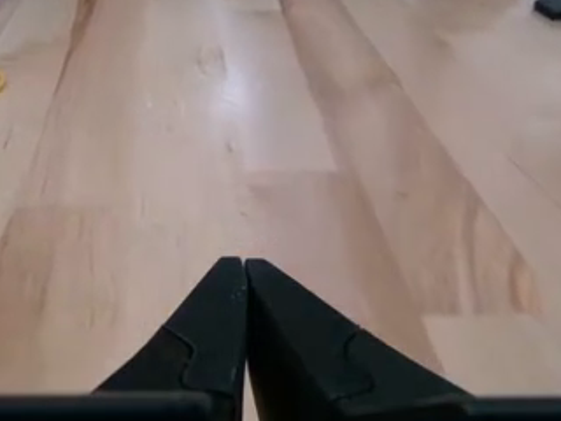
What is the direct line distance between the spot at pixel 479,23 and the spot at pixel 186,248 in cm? 28.6 centimetres
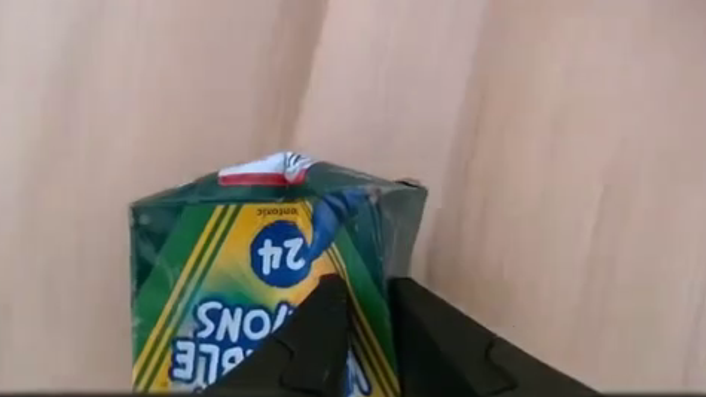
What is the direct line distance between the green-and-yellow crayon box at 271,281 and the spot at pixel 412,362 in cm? 3.3 centimetres
